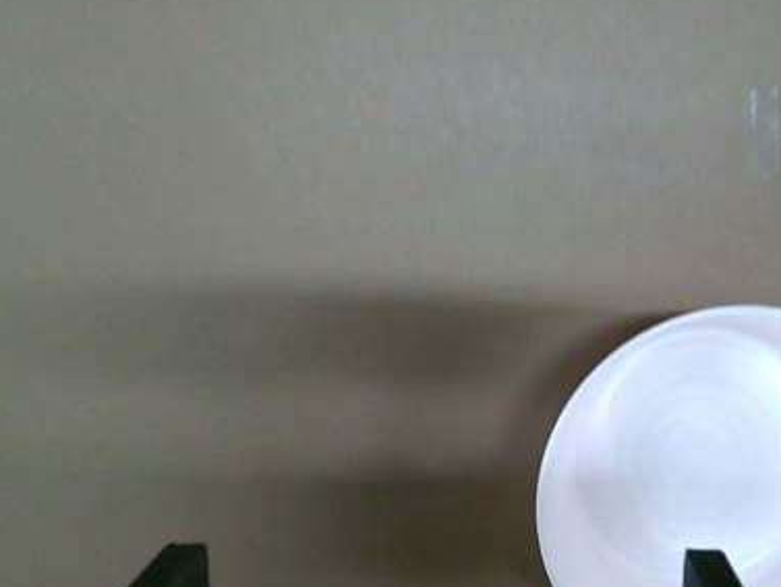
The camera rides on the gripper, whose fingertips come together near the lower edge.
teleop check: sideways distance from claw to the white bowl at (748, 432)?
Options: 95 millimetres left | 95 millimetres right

95 millimetres right

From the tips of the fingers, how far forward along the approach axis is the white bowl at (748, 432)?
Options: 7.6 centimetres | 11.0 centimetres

11.0 centimetres

